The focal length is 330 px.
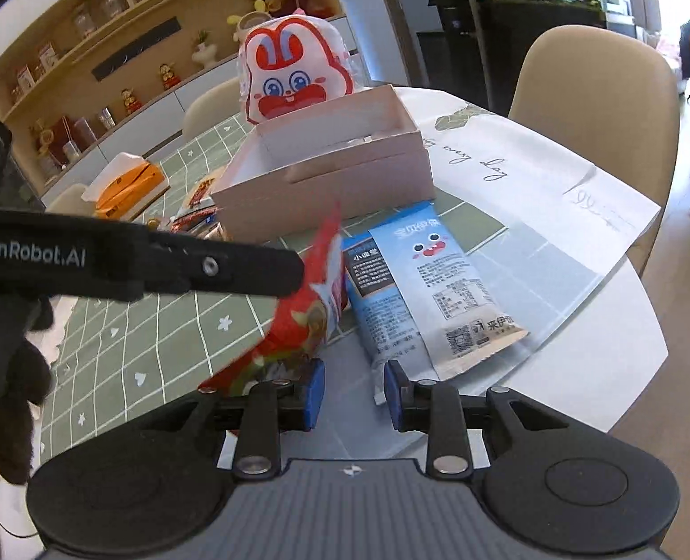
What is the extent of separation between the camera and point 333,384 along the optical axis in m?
0.195

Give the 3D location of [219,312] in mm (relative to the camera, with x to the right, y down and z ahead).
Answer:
(-108, 27, 270)

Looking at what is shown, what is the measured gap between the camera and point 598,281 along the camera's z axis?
17.6 cm

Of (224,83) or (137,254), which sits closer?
(137,254)

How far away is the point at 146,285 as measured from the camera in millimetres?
73

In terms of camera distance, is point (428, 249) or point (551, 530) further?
point (428, 249)

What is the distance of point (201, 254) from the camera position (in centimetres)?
9.3

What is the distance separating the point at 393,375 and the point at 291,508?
8.0 cm

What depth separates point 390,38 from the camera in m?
2.586

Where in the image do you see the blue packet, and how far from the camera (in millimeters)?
[415, 291], 203 millimeters

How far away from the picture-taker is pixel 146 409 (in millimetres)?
222

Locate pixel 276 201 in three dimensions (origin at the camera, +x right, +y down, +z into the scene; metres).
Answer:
(-0.062, -0.071, 0.290)

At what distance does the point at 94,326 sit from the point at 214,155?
43.1 cm

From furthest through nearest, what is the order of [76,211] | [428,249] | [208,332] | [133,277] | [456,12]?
[456,12]
[76,211]
[208,332]
[428,249]
[133,277]

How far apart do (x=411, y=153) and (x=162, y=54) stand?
1.668 m

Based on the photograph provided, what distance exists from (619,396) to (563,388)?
3.6cm

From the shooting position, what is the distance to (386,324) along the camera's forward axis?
197mm

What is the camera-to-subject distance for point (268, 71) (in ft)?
1.549
